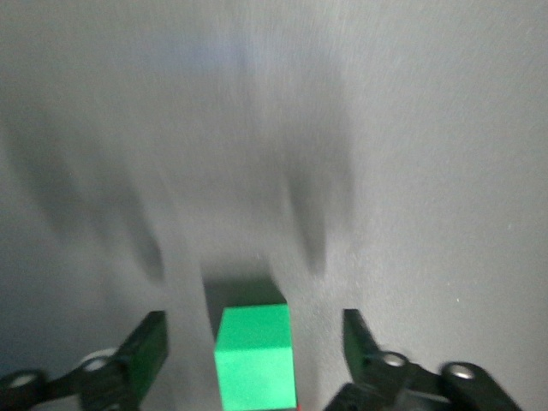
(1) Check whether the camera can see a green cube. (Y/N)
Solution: Y
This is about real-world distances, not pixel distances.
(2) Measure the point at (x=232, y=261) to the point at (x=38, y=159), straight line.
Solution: ~4.2 inches
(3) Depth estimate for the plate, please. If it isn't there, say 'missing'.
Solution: missing
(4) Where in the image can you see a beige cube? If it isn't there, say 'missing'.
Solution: missing
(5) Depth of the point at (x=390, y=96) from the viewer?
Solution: ~6.1 inches
